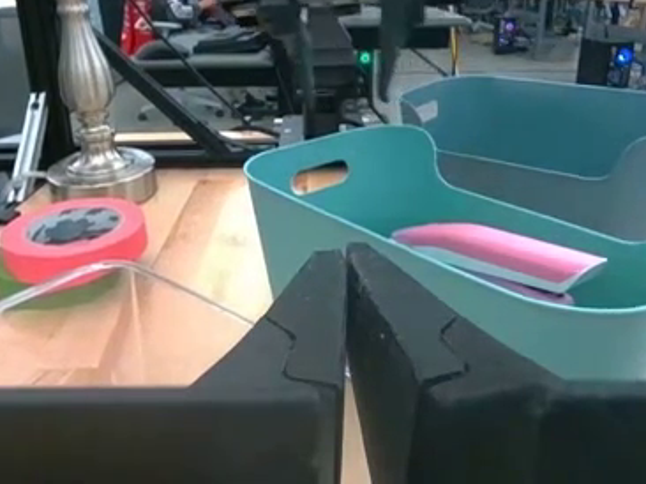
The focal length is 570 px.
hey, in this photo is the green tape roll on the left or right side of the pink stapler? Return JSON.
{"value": "left"}
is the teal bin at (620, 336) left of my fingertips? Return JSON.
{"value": false}
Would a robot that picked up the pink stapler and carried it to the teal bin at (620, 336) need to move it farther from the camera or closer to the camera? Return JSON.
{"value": "closer"}
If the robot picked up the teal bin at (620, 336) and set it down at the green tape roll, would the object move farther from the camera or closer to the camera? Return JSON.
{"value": "farther"}
